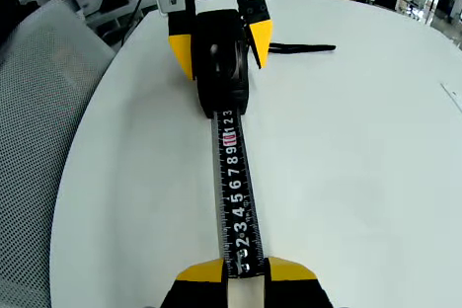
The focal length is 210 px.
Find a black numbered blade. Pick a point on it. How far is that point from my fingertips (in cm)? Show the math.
Where the fingertips would meet: at (254, 257), depth ≈ 12.5 cm
Black numbered blade: at (243, 256), depth ≈ 11.6 cm
Forward = object depth - fingertip depth = 11.6 - 12.5 = -0.9 cm
Right of the fingertips ≈ -0.7 cm
Down from the fingertips ≈ -0.6 cm
Total distance = sqrt(forward^2 + right^2 + down^2) = sqrt((-0.9)^2 + (-0.7)^2 + (-0.6)^2) = 1.3 cm
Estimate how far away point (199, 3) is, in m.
0.41
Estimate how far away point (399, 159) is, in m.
0.16
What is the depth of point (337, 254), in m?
0.12
